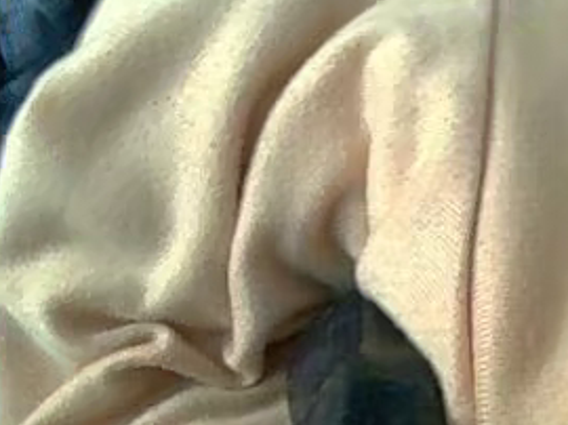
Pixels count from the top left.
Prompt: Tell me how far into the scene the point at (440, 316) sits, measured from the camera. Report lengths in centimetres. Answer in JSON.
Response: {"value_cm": 6.7}

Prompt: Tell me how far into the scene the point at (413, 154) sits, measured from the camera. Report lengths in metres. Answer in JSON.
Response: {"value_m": 0.075}

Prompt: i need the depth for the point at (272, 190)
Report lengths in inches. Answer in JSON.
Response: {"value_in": 3.5}

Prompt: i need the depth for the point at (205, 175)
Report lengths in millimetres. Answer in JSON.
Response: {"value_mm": 96}

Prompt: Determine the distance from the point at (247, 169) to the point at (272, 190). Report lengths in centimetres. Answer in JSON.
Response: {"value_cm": 0.7}

